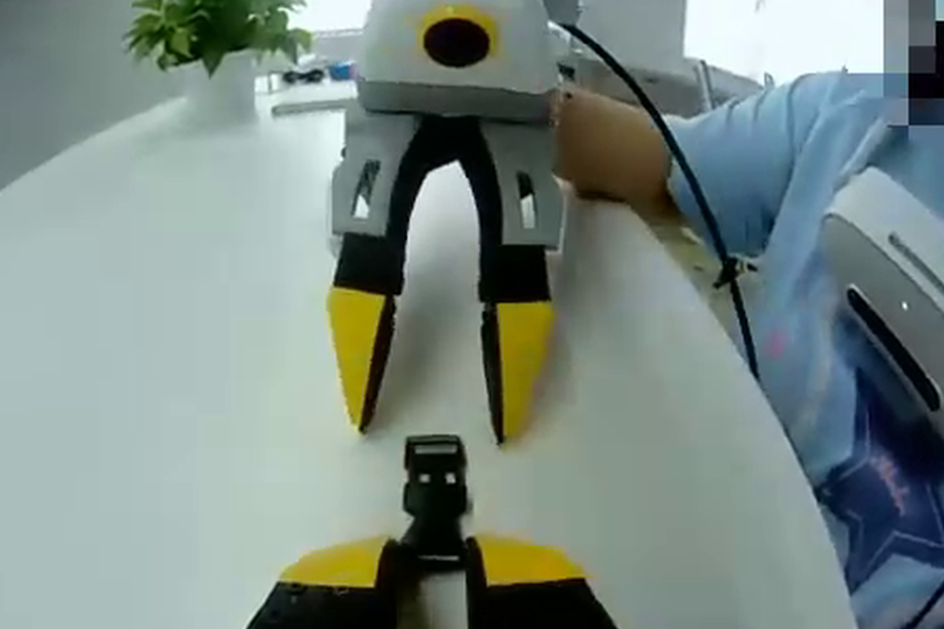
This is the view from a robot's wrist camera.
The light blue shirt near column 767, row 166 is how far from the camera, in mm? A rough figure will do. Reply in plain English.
The image puts the light blue shirt near column 767, row 166 at a depth of 233 millimetres.
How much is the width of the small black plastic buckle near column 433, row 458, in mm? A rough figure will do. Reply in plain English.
A grasp on the small black plastic buckle near column 433, row 458 requires a jaw opening of about 21 millimetres.
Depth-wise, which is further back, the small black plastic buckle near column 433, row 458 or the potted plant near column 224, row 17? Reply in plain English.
Between the potted plant near column 224, row 17 and the small black plastic buckle near column 433, row 458, the one that lies farther from the camera is the potted plant.
